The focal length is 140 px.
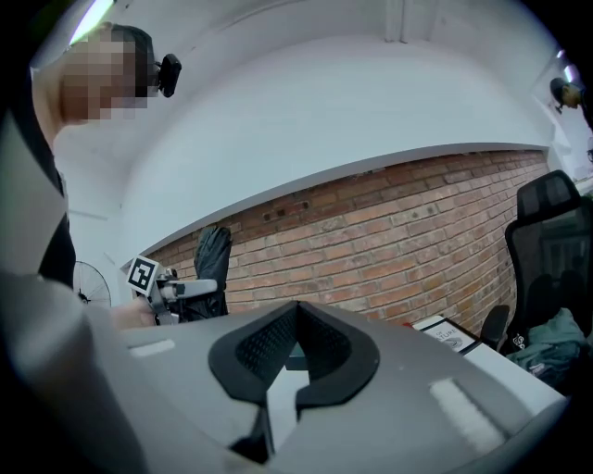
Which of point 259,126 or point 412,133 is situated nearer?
point 412,133

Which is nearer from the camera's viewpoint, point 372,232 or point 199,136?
point 372,232

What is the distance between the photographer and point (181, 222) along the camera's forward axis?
0.635 m

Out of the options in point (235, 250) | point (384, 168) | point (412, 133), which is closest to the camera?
point (412, 133)

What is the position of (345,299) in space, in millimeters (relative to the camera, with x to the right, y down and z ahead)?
(188, 269, 528)

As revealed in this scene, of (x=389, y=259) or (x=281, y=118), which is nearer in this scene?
(x=389, y=259)

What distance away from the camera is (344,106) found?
1.589 feet

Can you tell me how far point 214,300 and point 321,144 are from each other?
1.949 feet

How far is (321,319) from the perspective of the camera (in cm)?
7.9

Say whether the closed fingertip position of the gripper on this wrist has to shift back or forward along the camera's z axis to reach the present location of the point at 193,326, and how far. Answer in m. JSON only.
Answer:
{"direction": "back", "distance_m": 0.052}

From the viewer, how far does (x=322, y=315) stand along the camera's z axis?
0.273 feet

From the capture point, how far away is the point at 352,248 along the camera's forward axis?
0.548 m

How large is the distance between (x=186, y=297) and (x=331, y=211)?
1.838ft

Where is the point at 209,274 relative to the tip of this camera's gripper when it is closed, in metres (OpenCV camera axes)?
(-0.172, 0.027, 0.139)

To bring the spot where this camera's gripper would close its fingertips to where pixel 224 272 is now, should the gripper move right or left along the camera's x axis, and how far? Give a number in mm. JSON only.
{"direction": "left", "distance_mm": 149}

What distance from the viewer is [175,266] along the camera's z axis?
814 millimetres

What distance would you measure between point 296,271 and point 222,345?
0.560 m

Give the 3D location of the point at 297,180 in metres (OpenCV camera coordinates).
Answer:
(-0.006, -0.200, 0.504)

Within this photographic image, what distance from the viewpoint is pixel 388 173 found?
0.541 metres

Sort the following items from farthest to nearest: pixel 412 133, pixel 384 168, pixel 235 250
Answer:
1. pixel 235 250
2. pixel 384 168
3. pixel 412 133

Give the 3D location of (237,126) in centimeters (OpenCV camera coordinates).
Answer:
(-34.1, -59.6, 62.0)

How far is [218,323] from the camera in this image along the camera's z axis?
6.3 centimetres

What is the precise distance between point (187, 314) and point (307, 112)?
83.7 centimetres

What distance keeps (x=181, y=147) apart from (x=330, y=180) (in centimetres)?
112.1

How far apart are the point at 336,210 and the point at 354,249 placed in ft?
0.591

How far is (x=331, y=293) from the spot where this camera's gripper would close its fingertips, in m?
0.498

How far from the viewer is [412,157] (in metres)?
0.452
